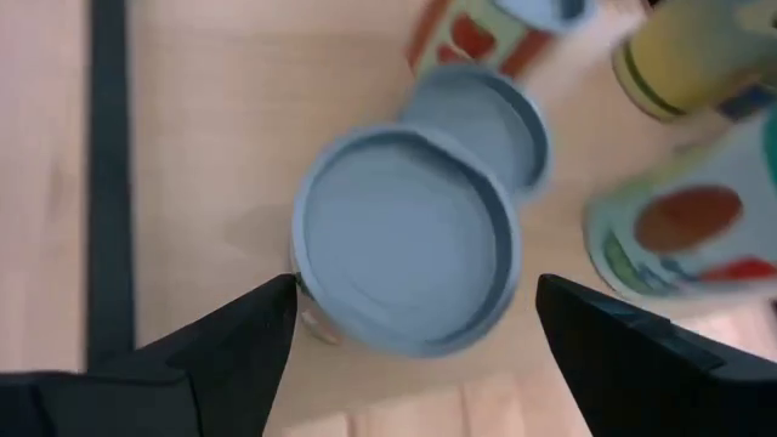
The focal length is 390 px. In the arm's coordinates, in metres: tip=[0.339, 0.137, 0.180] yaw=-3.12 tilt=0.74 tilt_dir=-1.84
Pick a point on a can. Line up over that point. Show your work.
Can: at (407, 248)
Where the gripper would land: (423, 287)
Gap right in the image ≈ -0.006 m
Gap up in the image ≈ 0.009 m
Image right, in the arm's axes = (cos(yaw), sin(yaw)) = (cos(-3.12), sin(-3.12)) = (-1.000, -0.022)
Image up, in the arm's axes = (-sin(yaw), cos(yaw)) = (0.022, -1.000)
Move = gap right × image right + gap up × image up = -0.006 × (-1.000, -0.022) + 0.009 × (0.022, -1.000) = (0.006, -0.009) m
New position = tip + move = (0.339, 0.137) + (0.006, -0.009) = (0.345, 0.128) m
Distance to move = √(0.006² + (-0.009)²) = 0.011 m
Already lined up (within 0.02 m)? 0.011 < 0.02, so yes
